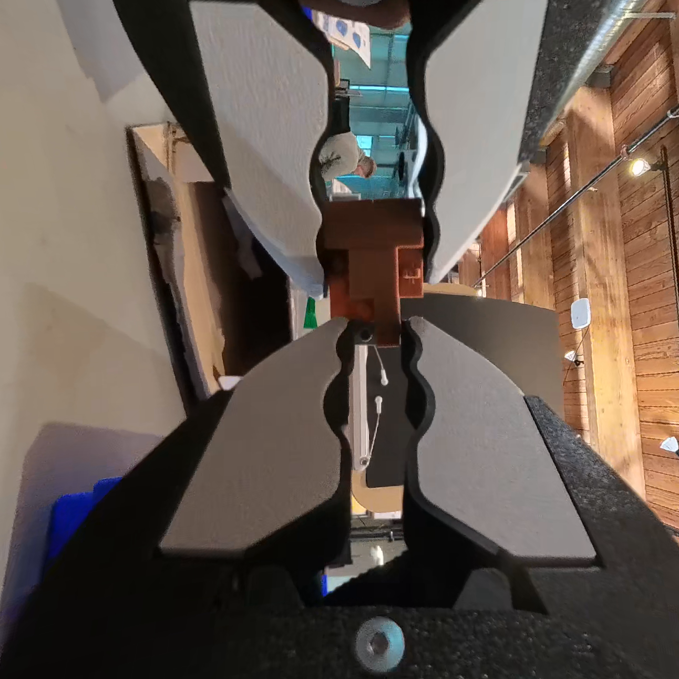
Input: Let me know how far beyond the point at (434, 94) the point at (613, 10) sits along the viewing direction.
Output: 2.426 metres.
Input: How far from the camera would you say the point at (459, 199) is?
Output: 0.120 metres.
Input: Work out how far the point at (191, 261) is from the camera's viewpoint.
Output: 0.383 metres.
